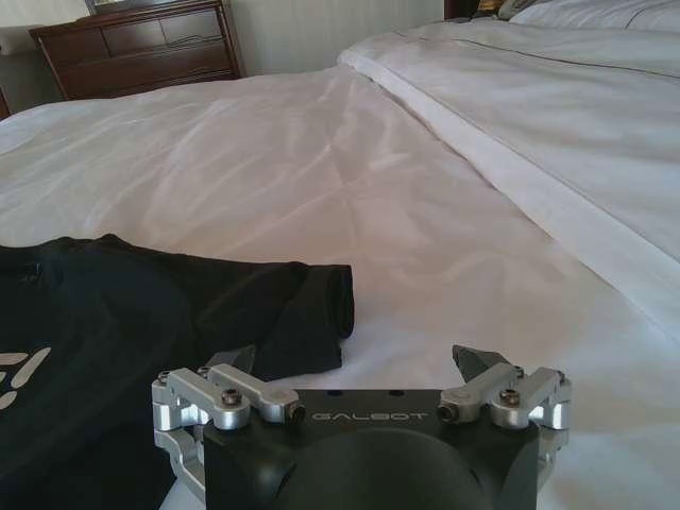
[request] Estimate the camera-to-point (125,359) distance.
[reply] 27.9 centimeters
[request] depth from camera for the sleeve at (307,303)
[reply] 26.2 centimeters
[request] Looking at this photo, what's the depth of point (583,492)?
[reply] 17.9 centimeters
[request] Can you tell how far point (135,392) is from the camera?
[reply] 24.6 centimeters
